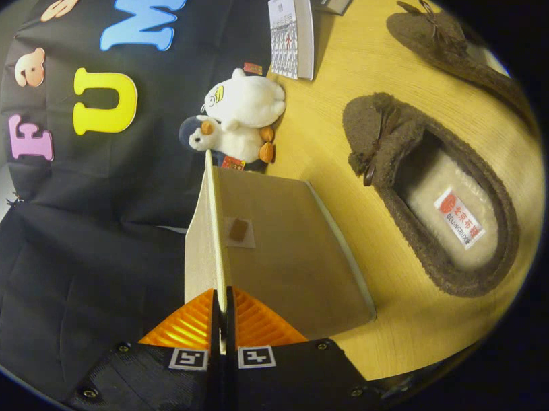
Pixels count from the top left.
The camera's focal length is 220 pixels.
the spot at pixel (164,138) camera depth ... 752 millimeters
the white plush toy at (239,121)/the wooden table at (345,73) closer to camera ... the wooden table
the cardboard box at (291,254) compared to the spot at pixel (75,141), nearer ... the cardboard box at (291,254)
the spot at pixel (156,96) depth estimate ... 627 millimeters
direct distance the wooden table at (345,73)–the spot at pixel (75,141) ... 1025 millimeters
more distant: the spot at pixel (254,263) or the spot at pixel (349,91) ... the spot at pixel (349,91)
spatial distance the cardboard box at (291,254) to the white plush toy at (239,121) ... 366 millimeters
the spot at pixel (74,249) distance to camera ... 673 millimeters
